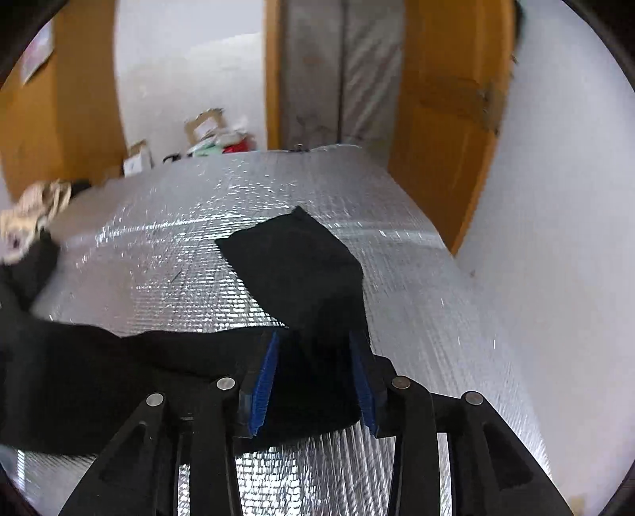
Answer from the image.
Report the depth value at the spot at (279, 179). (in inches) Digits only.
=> 16.4
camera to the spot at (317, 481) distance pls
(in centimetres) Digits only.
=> 11.4
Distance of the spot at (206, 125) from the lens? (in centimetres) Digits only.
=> 100.6
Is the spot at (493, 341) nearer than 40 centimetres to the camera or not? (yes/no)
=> yes
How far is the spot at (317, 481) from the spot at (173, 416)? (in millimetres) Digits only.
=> 107
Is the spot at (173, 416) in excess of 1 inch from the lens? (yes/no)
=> yes
